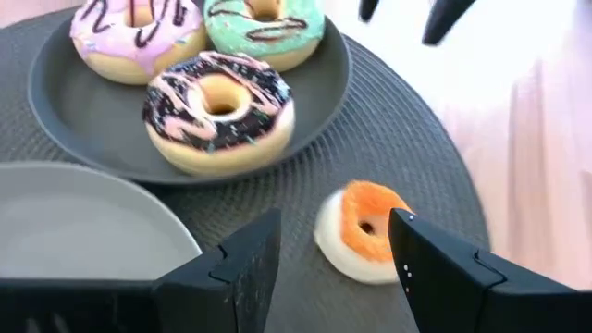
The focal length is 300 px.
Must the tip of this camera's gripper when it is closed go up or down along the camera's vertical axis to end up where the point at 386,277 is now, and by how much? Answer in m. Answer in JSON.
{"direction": "down", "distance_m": 0.031}

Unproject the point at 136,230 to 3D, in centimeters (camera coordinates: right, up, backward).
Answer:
(-7.6, -2.9, -14.0)

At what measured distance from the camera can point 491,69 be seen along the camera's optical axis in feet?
0.874

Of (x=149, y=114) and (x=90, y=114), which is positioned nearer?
(x=149, y=114)

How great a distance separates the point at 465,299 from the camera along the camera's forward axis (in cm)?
6.0

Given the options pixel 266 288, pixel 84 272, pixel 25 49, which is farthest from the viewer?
pixel 25 49

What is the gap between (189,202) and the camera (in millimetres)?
159

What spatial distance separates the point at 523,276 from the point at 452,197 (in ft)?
0.422

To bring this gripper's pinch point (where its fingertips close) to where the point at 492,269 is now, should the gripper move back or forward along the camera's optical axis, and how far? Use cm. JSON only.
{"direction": "back", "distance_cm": 4.7}

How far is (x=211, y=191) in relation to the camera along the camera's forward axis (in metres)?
0.164

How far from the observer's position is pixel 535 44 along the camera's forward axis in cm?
30.2

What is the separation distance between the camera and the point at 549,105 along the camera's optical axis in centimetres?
24.4

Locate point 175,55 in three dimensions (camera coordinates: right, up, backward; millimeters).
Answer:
(-78, 72, -188)

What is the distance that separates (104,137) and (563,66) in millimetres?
390

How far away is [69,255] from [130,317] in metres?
0.132

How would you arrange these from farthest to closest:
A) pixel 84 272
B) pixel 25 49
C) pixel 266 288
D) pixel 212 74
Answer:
pixel 25 49, pixel 212 74, pixel 84 272, pixel 266 288

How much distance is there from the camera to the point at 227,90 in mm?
172

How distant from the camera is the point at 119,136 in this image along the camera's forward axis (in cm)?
17.2

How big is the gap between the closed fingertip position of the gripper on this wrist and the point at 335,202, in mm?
41

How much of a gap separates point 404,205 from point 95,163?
0.502 ft

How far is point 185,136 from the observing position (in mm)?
143

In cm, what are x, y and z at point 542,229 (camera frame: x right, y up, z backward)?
(14.4, -3.6, -17.5)

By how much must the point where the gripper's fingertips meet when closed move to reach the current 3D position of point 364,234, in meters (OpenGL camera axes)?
(0.021, -0.011, -0.029)

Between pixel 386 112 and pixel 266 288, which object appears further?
pixel 386 112

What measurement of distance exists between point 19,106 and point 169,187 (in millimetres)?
117

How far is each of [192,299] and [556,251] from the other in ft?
0.677

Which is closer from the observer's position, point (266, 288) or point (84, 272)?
point (266, 288)
